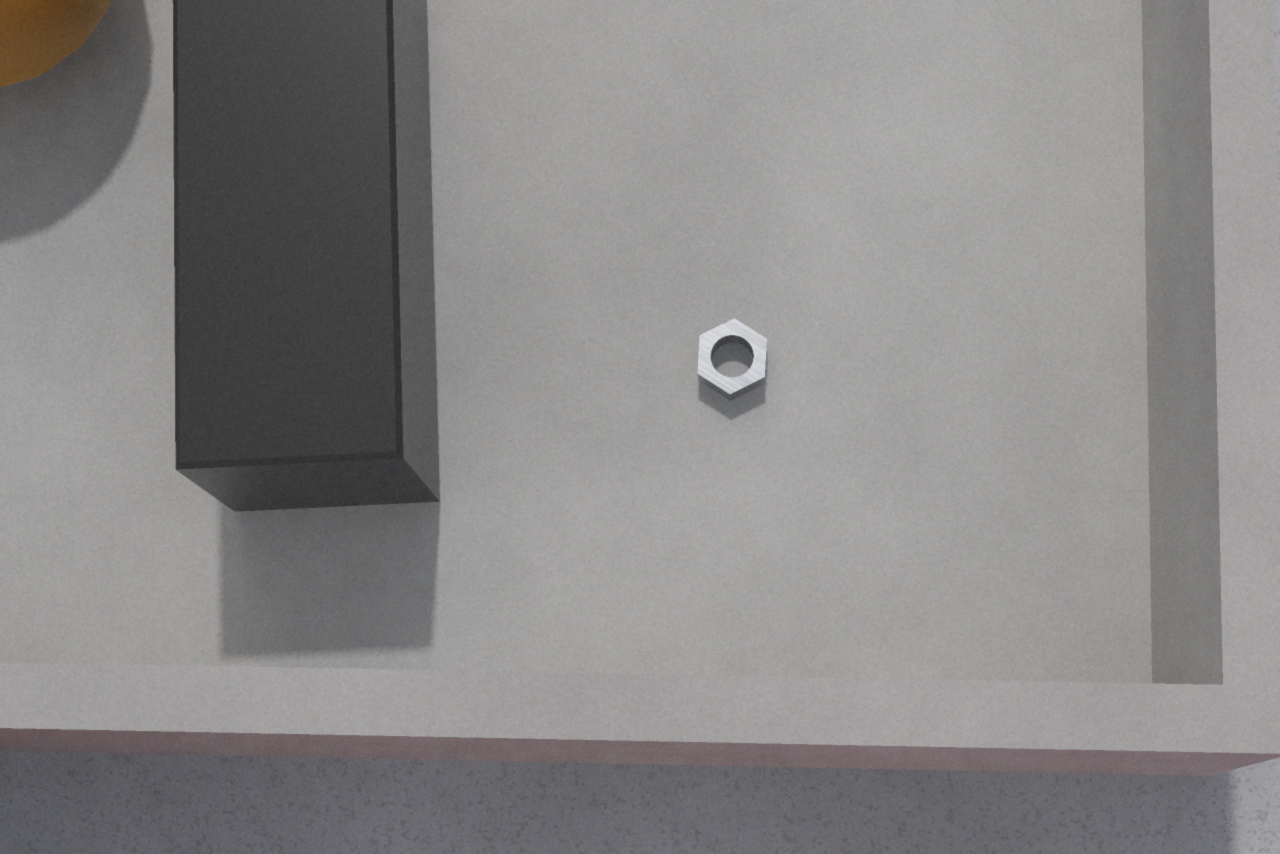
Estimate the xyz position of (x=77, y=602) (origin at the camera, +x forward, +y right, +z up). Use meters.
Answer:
(0.472, -0.108, -0.034)

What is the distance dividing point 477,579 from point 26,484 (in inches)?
3.55

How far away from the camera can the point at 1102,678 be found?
460mm

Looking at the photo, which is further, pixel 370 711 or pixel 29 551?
pixel 29 551

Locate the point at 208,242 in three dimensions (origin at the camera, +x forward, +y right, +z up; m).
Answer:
(0.432, -0.076, 0.032)

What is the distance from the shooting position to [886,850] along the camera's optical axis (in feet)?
1.505

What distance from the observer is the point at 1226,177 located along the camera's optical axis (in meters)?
0.402

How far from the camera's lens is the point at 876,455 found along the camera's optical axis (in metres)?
0.469

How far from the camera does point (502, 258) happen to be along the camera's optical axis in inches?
18.91

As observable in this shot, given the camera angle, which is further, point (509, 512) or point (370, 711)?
point (509, 512)

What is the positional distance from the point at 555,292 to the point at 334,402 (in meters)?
0.068

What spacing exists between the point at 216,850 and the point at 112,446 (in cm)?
8.0

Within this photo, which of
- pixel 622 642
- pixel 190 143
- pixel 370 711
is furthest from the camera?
pixel 622 642

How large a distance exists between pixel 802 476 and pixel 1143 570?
66 mm

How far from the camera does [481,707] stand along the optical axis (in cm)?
39.2

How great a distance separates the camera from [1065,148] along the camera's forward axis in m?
0.479

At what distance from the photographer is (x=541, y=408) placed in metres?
0.474
